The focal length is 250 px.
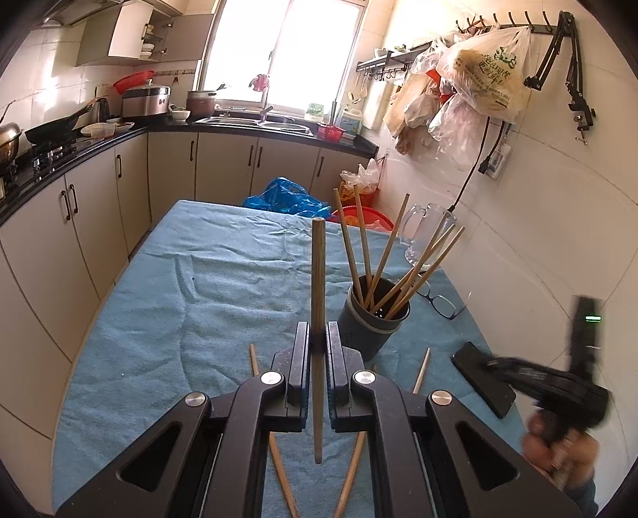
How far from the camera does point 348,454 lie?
213 millimetres

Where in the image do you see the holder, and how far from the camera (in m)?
[374, 319], 0.270 m

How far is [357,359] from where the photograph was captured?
9.2cm

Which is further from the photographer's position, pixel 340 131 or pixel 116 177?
pixel 340 131

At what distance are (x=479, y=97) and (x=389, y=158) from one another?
80.1cm

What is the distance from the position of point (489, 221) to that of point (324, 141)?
1055 millimetres

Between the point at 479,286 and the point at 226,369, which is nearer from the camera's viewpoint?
the point at 226,369

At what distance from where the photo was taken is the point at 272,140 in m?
1.289

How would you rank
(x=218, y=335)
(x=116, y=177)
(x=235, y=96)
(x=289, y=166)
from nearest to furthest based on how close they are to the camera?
(x=218, y=335) → (x=116, y=177) → (x=289, y=166) → (x=235, y=96)

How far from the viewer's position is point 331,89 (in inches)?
64.38

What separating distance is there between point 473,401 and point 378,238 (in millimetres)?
461

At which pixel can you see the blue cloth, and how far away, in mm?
(159,319), 285 mm

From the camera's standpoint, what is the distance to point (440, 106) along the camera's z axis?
2.469 feet

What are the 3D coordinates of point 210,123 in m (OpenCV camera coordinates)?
(-0.662, -0.840, 1.248)

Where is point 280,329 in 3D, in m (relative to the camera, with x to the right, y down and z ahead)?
(-0.055, 0.100, 0.339)

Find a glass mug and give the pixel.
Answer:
(426, 235)

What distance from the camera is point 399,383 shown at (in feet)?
1.014

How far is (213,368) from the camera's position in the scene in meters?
0.260

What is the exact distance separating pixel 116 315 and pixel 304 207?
0.685 m

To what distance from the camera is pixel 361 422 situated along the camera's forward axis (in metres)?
0.064
